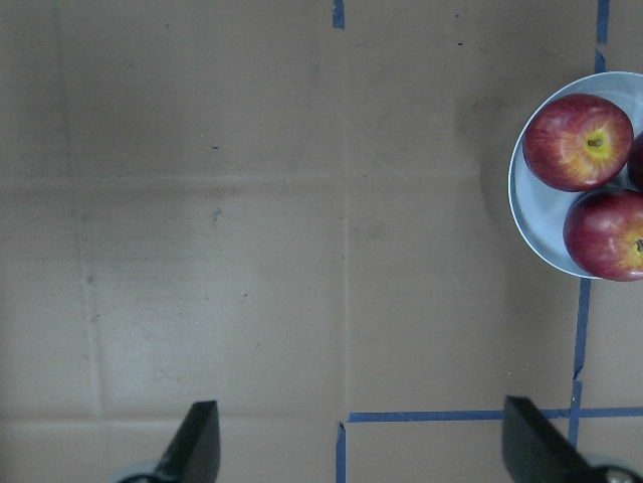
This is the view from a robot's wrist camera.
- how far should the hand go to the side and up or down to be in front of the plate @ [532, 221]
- Approximately 0.181 metres right and 0.049 metres up.
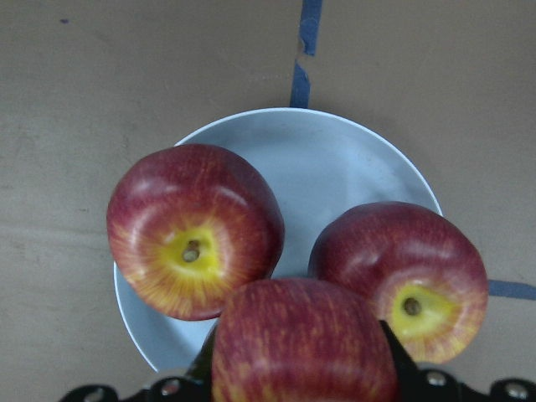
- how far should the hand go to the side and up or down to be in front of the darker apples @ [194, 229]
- Approximately 0.041 metres left and 0.047 metres up.
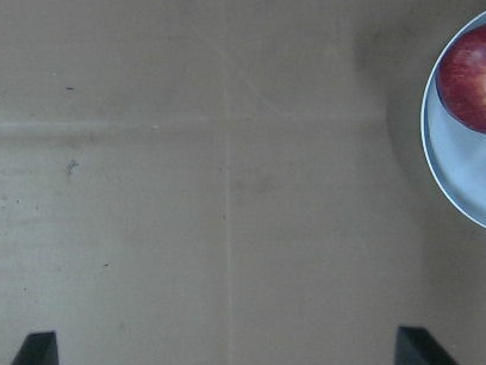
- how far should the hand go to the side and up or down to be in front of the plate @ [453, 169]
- Approximately 0.195 metres right and 0.011 metres up.
